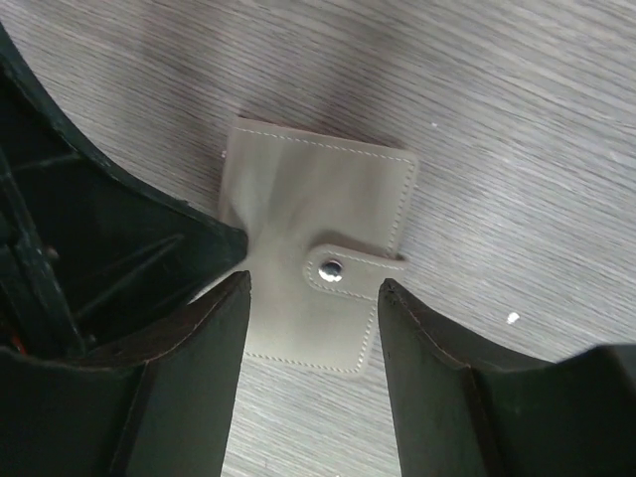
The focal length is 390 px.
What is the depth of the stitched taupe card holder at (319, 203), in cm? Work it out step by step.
Real size ~ 7.1 cm
Edges: (249, 238), (404, 267)
Size in the image = sqrt((404 - 249)**2 + (267 - 238)**2) = 158 px
Distance = focal length * real size / size in the image = 390 * 7.1 / 158 = 17.5 cm
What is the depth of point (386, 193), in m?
0.167
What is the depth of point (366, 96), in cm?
15.7
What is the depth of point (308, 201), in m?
0.171
